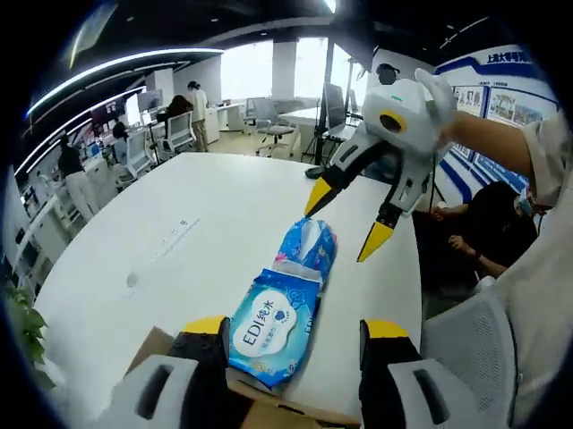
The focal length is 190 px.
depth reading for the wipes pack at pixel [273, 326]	0.8 ft.
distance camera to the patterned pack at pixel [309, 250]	1.1 ft.
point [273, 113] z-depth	8.6 ft.
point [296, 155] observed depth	8.3 ft.
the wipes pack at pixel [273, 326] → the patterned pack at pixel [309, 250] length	0.5 ft.
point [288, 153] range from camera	7.8 ft.
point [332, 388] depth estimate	0.7 ft.
